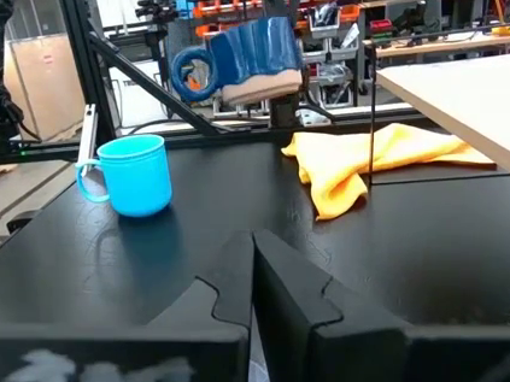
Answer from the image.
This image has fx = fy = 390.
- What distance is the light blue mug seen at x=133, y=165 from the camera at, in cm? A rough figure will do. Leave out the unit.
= 48
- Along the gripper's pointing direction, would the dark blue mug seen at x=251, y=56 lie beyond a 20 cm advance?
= yes
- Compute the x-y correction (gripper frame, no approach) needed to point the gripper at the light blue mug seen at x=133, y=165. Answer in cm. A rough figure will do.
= left 11; down 10
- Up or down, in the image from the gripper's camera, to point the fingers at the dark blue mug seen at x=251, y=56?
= up
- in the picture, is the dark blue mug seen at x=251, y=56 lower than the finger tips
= no
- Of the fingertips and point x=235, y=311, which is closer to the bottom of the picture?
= point x=235, y=311
